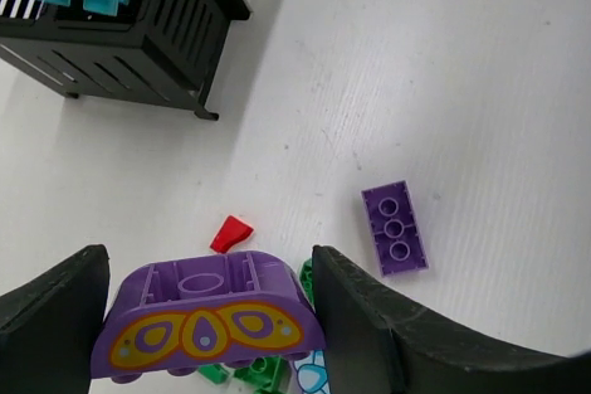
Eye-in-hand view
If the photo were rotated 180 degrees, which side would the purple brick at (395, 233) end up on, left or right? Return JSON.
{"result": "left"}
In the camera's view, which direction should the gripper travel to reach the purple brick at (395, 233), right or left? Return JSON.
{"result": "right"}
